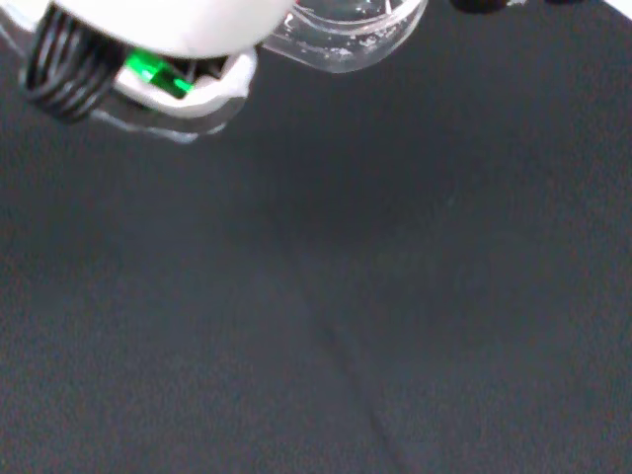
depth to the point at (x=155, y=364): 266 mm.
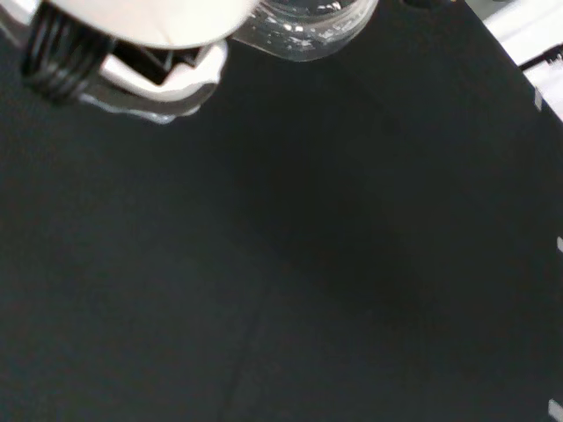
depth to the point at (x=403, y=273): 580 mm.
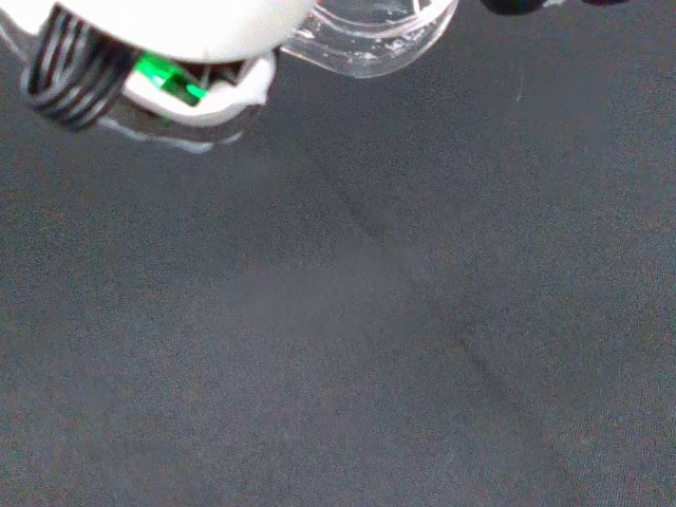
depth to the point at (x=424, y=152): 283 mm.
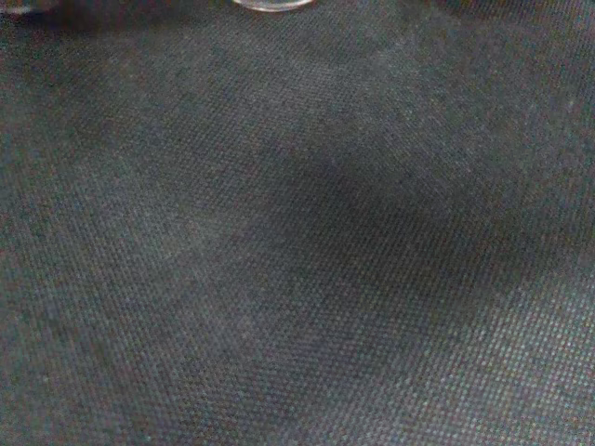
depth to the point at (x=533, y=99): 113 mm.
